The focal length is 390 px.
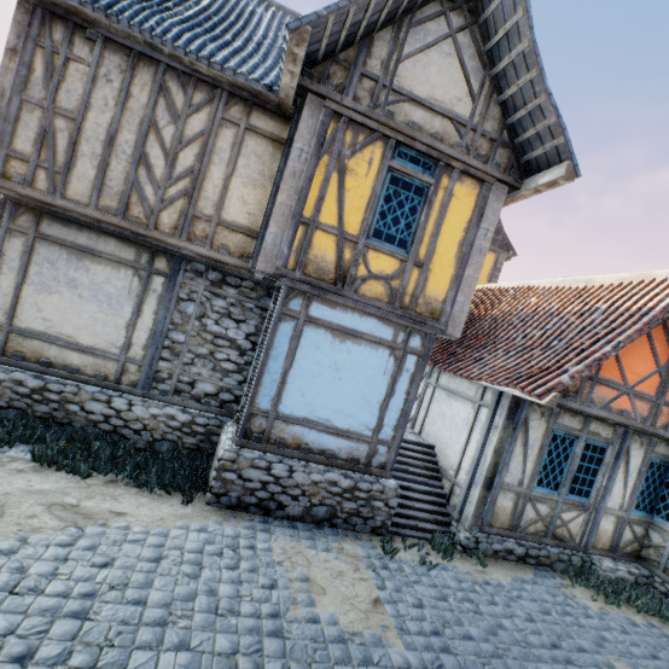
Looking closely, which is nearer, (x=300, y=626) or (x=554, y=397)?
(x=300, y=626)

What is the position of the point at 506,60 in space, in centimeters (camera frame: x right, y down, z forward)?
(290, -460, 673)

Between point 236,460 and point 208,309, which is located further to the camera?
point 208,309

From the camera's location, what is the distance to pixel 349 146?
675 centimetres

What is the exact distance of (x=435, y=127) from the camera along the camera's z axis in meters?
7.04

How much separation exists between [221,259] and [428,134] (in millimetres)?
4322

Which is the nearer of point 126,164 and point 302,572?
point 302,572

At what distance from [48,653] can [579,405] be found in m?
8.25

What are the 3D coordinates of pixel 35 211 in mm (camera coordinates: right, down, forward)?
(-5364, -2188, 7014)

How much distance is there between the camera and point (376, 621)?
4.79 meters

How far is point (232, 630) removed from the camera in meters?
3.99

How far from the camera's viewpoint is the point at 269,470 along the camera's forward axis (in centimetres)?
648

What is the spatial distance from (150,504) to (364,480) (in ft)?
11.7

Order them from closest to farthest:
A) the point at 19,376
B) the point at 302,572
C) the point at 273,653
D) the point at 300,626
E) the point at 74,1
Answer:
the point at 273,653 → the point at 300,626 → the point at 302,572 → the point at 74,1 → the point at 19,376

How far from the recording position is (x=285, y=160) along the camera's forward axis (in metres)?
6.83

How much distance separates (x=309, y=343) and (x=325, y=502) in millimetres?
2849

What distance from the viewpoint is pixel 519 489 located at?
776 cm

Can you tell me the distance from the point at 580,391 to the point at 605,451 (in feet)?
6.91

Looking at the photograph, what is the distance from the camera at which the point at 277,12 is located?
8994 millimetres

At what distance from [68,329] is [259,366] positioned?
384 cm

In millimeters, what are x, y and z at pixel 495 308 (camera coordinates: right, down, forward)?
(4567, -719, 11008)

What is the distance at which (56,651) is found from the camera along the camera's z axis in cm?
324

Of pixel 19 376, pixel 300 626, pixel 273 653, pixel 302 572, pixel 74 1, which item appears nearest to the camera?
pixel 273 653
